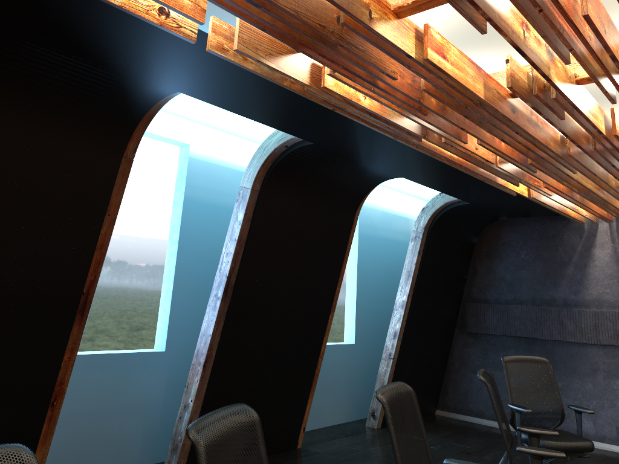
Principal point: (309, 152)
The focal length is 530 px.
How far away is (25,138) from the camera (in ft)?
11.7

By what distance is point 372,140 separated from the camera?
15.2 ft

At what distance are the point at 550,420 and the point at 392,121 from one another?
367 cm

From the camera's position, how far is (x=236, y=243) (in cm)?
505

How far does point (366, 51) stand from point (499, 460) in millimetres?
5542

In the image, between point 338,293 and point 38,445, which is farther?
point 338,293

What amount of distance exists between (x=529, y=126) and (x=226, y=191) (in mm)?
3698

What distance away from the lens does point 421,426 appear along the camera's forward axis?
3092 millimetres

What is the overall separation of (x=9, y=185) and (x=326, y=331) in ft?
12.8

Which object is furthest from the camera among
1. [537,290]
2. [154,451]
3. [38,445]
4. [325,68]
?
[537,290]

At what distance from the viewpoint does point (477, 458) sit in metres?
6.09

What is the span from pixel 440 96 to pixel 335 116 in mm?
1006

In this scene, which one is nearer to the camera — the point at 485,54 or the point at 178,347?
the point at 485,54

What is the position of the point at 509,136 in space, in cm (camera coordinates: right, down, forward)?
(150, -12, 397)

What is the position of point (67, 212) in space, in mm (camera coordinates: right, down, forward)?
(-1751, 433, 3835)

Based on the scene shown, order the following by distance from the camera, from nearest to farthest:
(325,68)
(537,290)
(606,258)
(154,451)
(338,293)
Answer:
(325,68) → (154,451) → (338,293) → (606,258) → (537,290)

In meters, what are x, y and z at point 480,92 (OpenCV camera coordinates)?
(1.04, -0.36, 3.22)

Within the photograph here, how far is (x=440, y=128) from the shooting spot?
151 inches

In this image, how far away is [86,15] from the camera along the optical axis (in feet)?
9.15

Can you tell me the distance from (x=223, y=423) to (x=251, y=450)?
0.74 feet

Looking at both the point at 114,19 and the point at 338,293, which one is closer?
the point at 114,19

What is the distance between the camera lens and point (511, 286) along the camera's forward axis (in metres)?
8.11

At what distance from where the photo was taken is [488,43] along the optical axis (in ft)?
12.8
